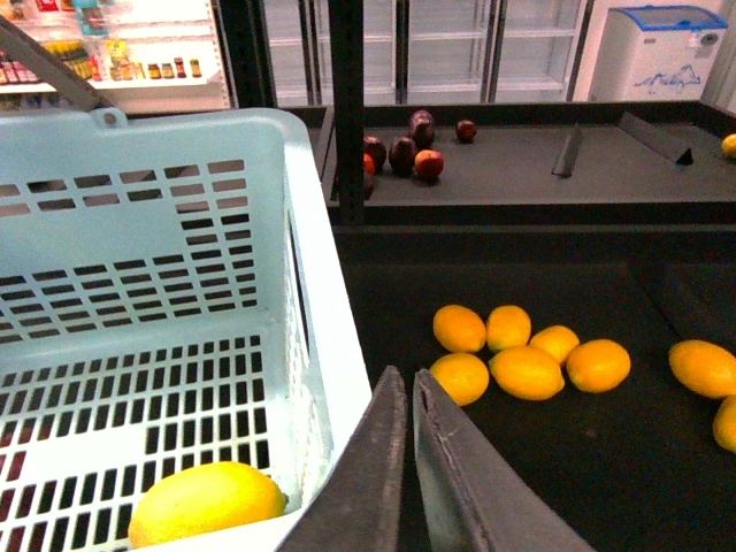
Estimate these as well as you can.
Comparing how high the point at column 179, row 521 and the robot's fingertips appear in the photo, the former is lower.
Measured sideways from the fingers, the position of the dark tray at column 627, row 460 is 1.5 inches to the right.
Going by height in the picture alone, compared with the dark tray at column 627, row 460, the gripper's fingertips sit higher.
